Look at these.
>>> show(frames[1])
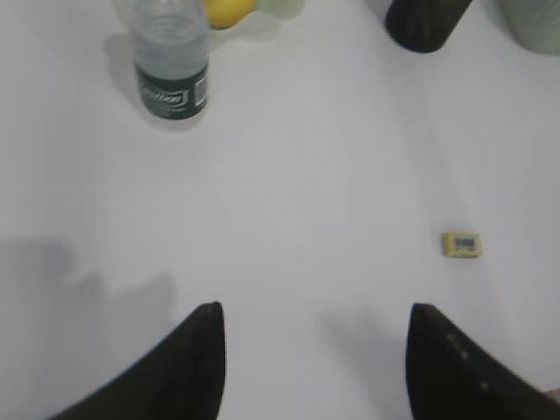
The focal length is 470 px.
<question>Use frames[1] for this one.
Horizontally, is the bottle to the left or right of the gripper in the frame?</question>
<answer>left</answer>
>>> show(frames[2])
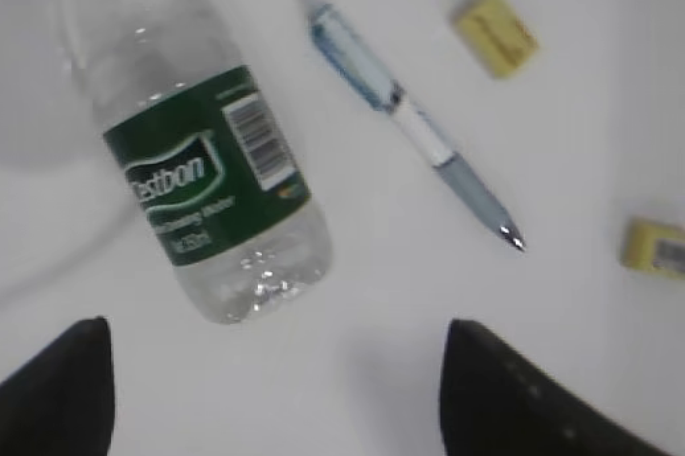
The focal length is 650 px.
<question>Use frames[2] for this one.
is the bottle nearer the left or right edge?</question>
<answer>left</answer>
